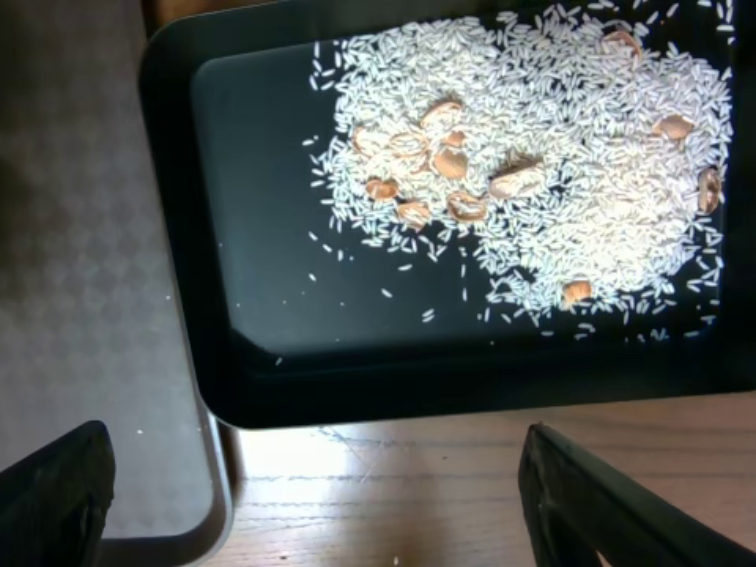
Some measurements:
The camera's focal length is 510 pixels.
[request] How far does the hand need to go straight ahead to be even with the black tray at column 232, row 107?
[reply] Approximately 19.0 centimetres.
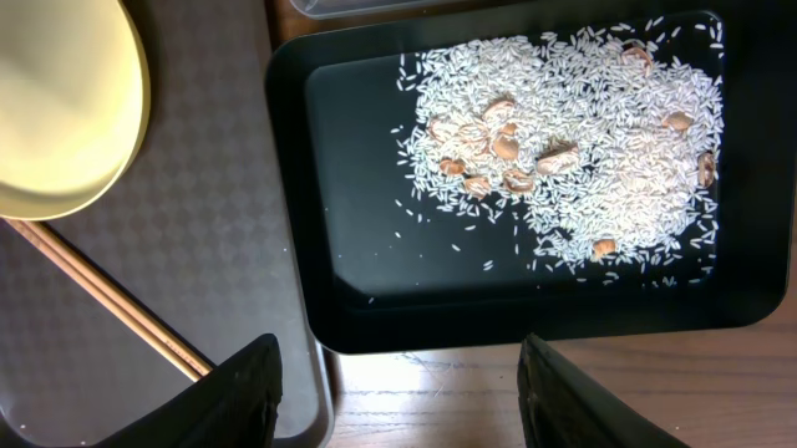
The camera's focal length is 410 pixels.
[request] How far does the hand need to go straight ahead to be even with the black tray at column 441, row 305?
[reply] Approximately 15.9 centimetres.
